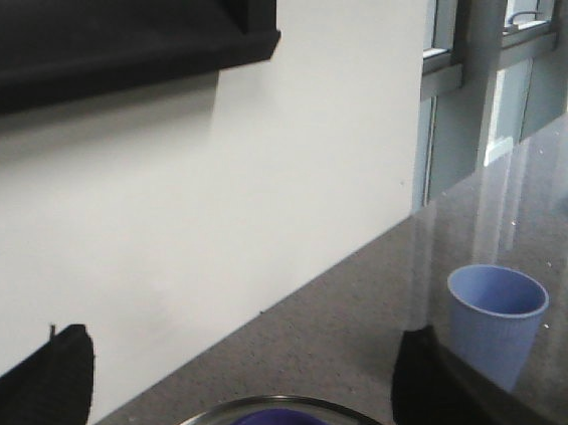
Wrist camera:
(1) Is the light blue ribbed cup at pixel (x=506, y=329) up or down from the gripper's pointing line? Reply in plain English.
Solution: In the gripper's frame, pointing straight at the light blue ribbed cup at pixel (x=506, y=329) requires the gripper to move down.
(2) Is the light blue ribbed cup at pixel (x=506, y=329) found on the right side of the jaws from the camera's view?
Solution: yes
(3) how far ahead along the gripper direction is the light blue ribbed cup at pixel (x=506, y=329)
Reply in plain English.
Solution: The forward offset of the light blue ribbed cup at pixel (x=506, y=329) from the gripper's fingertips along the gripper's axis is 26.3 cm.
